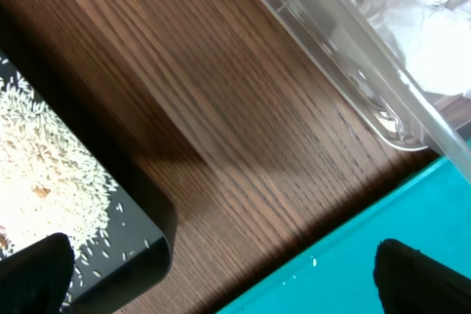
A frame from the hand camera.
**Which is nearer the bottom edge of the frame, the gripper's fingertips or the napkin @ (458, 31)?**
The gripper's fingertips.

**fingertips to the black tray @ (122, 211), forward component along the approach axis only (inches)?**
4.3 inches.

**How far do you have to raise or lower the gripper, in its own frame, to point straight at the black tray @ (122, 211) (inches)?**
Down 2.8 inches.

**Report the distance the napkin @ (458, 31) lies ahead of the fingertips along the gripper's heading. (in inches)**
4.4 inches.

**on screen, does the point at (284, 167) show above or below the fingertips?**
Above.

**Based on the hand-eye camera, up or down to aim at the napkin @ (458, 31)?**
Up.

